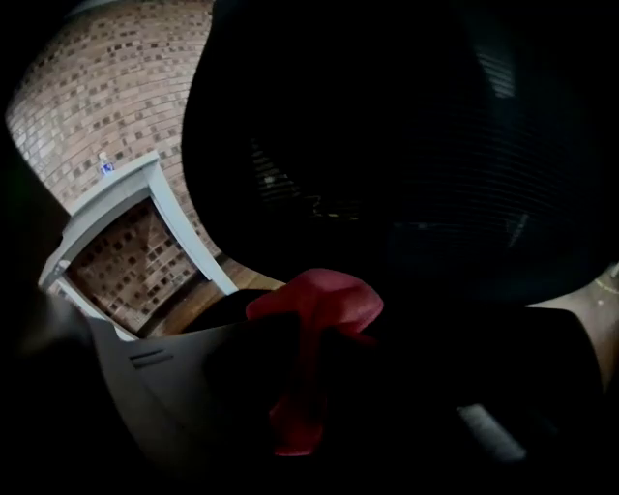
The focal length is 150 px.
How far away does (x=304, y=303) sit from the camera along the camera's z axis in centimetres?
10.4

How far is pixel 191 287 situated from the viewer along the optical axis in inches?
33.17

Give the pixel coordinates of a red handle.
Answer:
[315, 318]

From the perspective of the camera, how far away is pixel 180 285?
0.779m

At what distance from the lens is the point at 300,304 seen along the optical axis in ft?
0.342

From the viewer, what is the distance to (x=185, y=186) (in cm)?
70.4

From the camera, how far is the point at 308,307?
0.103 m

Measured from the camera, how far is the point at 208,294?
82.1 centimetres

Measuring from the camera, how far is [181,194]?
27.50 inches
